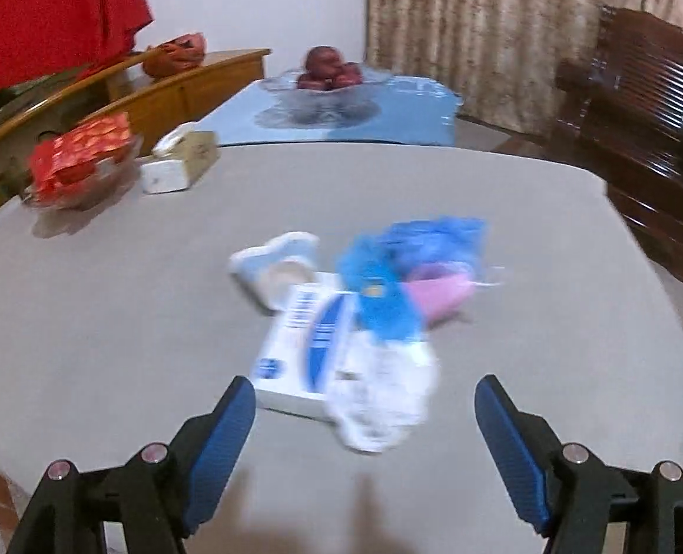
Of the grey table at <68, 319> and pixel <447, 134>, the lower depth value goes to the grey table at <68, 319>.
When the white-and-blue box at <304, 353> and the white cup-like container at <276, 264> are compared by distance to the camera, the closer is the white-and-blue box.
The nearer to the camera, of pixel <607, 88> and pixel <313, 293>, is pixel <313, 293>.
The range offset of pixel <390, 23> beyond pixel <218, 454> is 1937mm.
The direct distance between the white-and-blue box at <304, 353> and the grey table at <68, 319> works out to 307mm.
